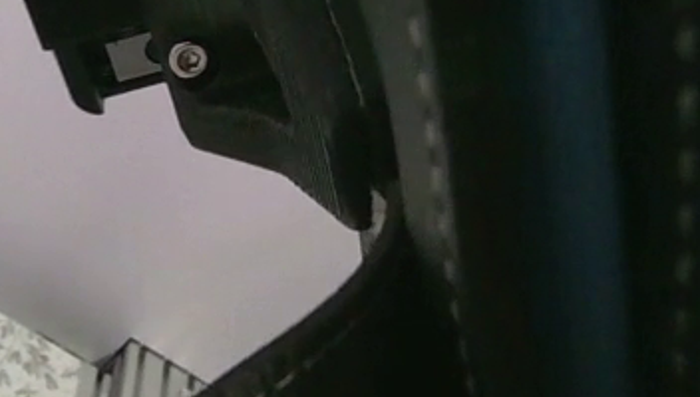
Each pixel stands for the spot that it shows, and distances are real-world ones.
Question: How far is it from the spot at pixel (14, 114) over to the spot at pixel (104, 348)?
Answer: 25.9 cm

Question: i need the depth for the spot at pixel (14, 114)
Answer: 71.8 cm

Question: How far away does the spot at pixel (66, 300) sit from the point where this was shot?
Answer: 81.6 cm

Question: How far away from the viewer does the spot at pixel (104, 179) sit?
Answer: 76.0 cm

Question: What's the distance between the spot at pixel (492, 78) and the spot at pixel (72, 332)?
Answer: 83.0 cm

